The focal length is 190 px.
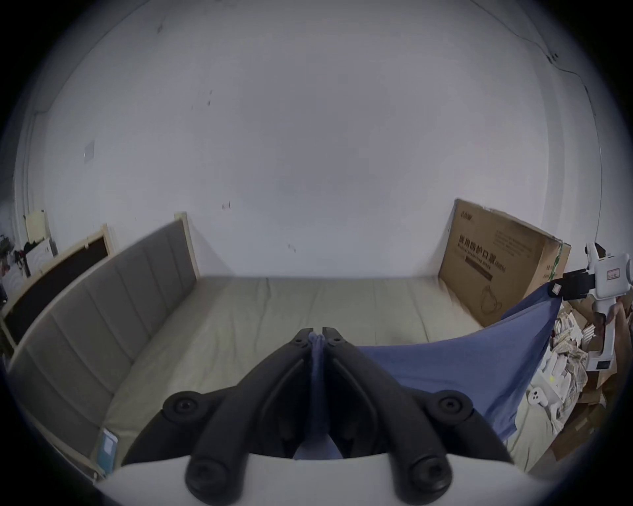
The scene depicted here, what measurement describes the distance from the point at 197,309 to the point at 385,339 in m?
0.81

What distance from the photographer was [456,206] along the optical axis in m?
0.88

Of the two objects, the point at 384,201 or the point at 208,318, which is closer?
the point at 208,318

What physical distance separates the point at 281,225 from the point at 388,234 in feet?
1.82

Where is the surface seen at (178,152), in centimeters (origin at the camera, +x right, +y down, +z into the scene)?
(-72.0, -52.9, 71.0)

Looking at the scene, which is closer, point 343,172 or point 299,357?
point 299,357

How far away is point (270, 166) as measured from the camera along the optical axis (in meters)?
0.79

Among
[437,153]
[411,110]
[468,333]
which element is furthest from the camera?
[437,153]

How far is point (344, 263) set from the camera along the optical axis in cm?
99.9

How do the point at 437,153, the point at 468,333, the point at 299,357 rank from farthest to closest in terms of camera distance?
the point at 437,153 → the point at 468,333 → the point at 299,357

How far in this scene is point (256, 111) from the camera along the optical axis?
669 millimetres

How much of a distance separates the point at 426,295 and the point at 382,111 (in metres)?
0.94

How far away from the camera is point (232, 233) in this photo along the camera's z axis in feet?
3.00

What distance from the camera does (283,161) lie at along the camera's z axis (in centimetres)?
78.0

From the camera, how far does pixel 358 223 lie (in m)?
0.91

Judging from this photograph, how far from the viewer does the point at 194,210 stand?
849mm

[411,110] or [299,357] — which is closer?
[299,357]

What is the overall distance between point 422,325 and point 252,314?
72.1cm

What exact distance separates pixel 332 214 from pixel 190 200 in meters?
0.76

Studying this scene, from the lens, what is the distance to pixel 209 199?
83.3 cm

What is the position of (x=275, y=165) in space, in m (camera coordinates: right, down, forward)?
(-0.190, -0.407, 0.786)

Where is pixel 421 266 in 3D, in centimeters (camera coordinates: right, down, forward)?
(63.8, 7.6, 102.9)

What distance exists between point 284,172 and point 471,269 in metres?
1.06
